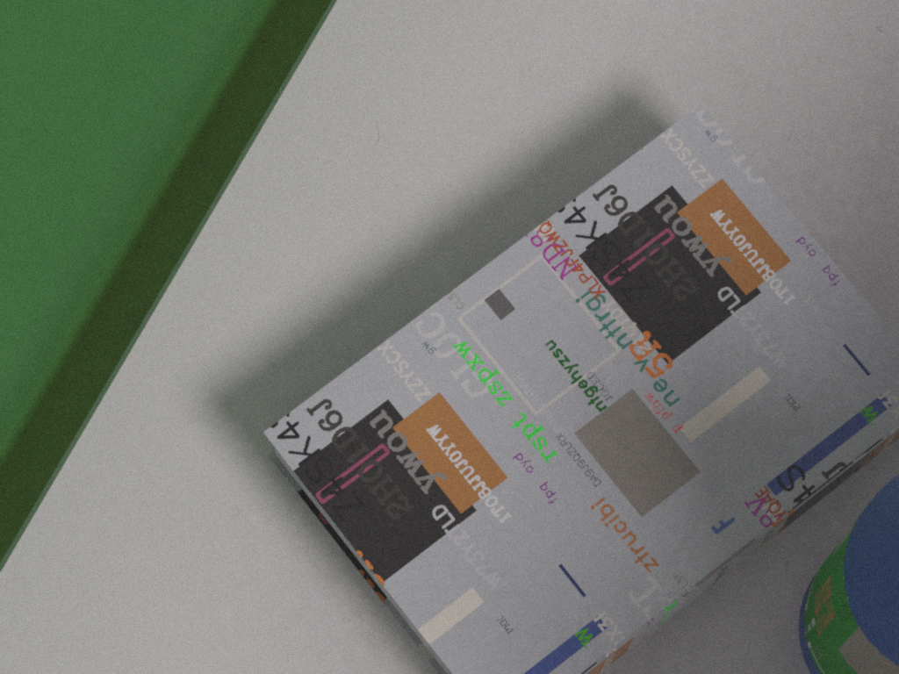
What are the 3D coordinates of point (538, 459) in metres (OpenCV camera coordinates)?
(0.027, 0.037, 0.912)

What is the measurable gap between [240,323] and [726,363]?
156 millimetres

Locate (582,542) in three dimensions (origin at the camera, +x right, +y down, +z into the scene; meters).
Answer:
(0.040, 0.062, 0.906)

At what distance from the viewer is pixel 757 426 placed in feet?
3.002

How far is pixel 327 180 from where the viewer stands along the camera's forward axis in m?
0.969

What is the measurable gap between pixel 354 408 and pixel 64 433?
162 millimetres

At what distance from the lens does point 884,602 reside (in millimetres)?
809

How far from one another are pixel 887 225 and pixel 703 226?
7.2cm

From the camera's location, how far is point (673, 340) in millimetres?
922

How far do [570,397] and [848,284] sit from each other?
9.4cm

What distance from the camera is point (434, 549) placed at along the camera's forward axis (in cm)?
90.4

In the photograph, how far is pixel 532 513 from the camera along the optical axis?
0.908 metres

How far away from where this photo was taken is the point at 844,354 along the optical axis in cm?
92.1

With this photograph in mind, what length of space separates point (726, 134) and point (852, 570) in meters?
0.174

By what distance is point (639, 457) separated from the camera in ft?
2.993

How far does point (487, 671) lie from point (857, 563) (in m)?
0.132

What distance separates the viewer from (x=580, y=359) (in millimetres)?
920

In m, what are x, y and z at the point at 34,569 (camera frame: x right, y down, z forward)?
(-0.129, 0.072, 0.936)
